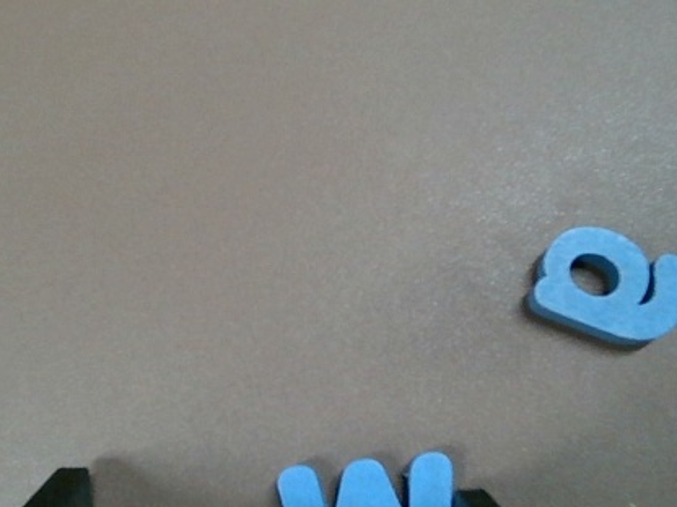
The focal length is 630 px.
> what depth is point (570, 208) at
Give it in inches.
Around 6.3in.
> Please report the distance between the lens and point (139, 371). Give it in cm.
That's 15.4cm.
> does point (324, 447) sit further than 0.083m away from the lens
Yes
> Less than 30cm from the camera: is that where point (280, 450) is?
Yes
